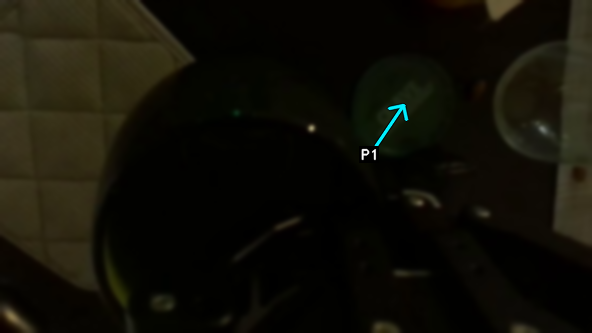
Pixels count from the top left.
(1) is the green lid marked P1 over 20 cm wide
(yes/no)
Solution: No
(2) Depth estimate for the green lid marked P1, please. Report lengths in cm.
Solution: Approx. 33.4 cm
